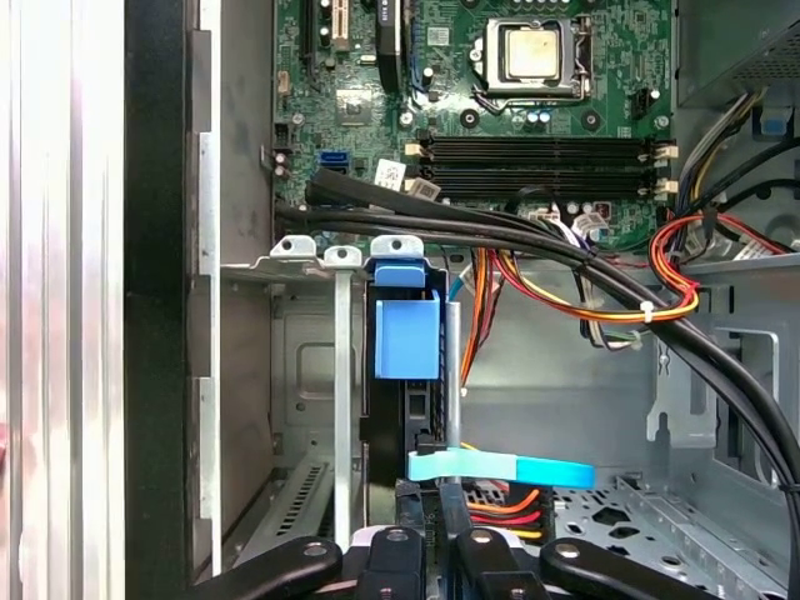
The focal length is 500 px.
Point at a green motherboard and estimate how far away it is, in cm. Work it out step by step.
Position in the image: (334, 105)
Edges: (276, 102), (670, 102)
Size in pixels = 670 − 276 = 394 px
Real size ≈ 24.5 cm
Distance from the camera = focal length × real size ÷ size in pixels = 500 × 24.5 ÷ 394 = 31.1 cm
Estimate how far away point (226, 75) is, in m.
0.223
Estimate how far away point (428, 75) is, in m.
0.295
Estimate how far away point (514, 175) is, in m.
0.299
